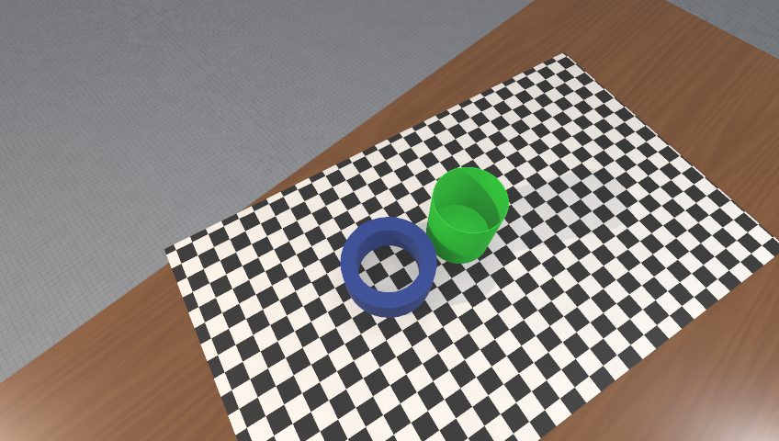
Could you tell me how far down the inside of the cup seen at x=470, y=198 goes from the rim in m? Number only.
0.088
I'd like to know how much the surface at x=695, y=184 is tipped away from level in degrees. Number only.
0
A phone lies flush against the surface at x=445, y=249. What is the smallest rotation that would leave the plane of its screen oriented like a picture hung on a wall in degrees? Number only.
1
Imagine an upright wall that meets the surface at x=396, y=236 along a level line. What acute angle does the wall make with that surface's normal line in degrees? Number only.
90
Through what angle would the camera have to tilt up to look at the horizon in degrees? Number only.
64
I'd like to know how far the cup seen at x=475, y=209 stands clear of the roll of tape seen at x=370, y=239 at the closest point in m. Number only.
0.008
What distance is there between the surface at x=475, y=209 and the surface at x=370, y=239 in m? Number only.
0.150
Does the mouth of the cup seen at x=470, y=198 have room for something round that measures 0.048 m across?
Yep.
